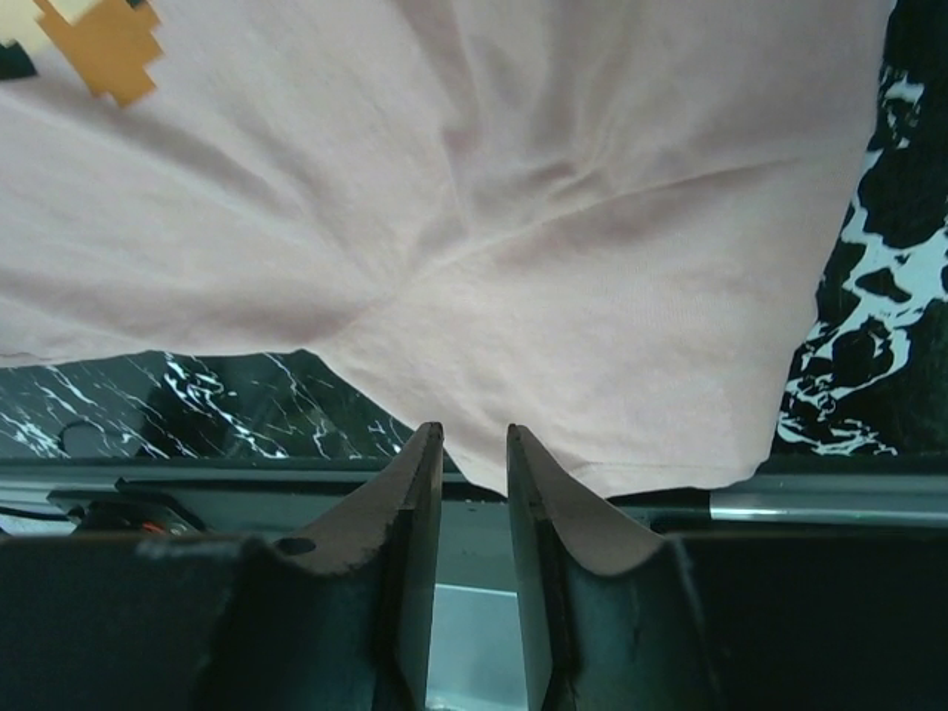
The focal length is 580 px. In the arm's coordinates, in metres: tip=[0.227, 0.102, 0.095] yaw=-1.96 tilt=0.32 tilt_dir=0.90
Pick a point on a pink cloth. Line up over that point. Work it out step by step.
Pink cloth: at (551, 215)
Going straight down, the gripper lands at: (545, 256)
Offset right in the image ≈ 0.002 m
Offset up in the image ≈ 0.017 m
Image right, in the arm's axes = (cos(yaw), sin(yaw)) = (cos(-1.96), sin(-1.96)) = (-0.379, -0.925)
Image up, in the arm's axes = (-sin(yaw), cos(yaw)) = (0.925, -0.379)
Move = offset right × image right + offset up × image up = 0.002 × (-0.379, -0.925) + 0.017 × (0.925, -0.379) = (0.015, -0.008) m
Goal = tip + move = (0.227, 0.102) + (0.015, -0.008) = (0.242, 0.094) m
Length of the move = √(0.015² + (-0.008)²) = 0.017 m
Already lined up (within 0.02 m)? 0.017 < 0.02, so yes
